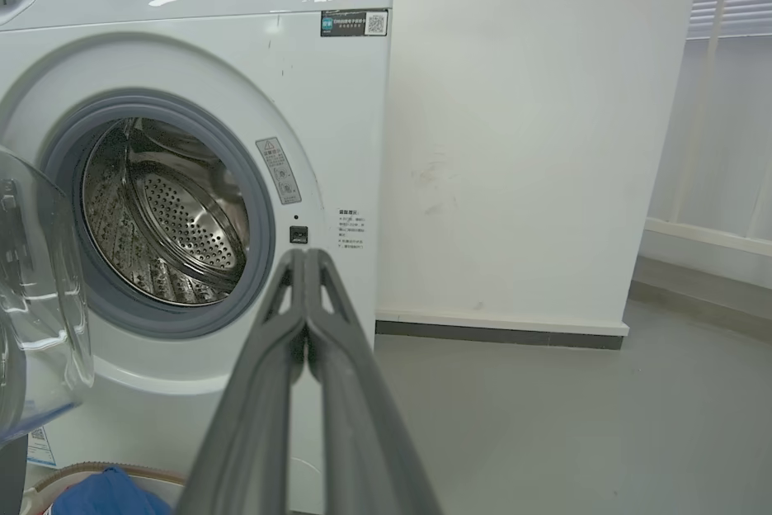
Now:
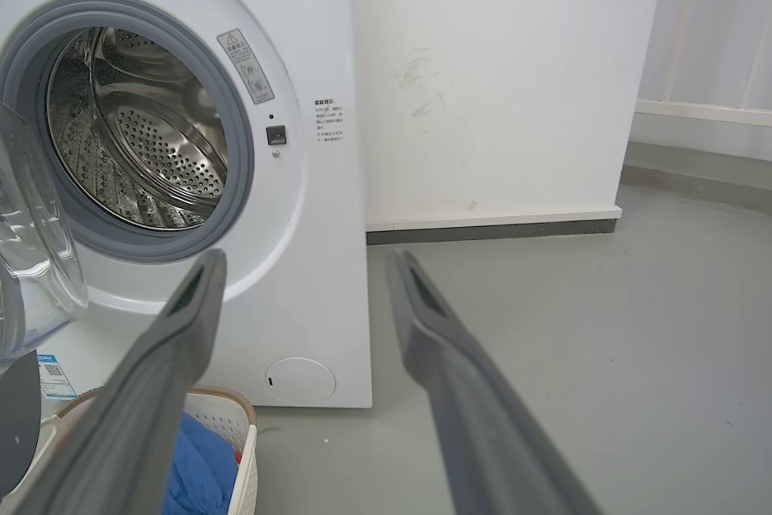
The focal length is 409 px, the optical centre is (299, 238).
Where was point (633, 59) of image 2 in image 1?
[643, 184]
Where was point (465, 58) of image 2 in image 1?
[481, 166]
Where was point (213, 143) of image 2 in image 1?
[231, 218]
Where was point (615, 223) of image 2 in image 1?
[622, 340]
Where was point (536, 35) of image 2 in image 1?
[550, 153]
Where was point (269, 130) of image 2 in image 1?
[292, 229]
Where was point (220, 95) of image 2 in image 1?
[250, 191]
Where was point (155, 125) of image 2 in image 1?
[179, 194]
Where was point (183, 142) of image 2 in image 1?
[202, 213]
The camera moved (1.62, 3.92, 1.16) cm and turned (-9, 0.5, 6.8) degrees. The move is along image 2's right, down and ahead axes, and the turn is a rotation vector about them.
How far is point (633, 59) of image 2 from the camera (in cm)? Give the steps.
In image 1: (643, 184)
Lens distortion: too large to triangulate
Depth ≈ 89.1 cm
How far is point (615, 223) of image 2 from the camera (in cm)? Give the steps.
In image 1: (622, 340)
Lens distortion: too large to triangulate
Depth ≈ 108.0 cm
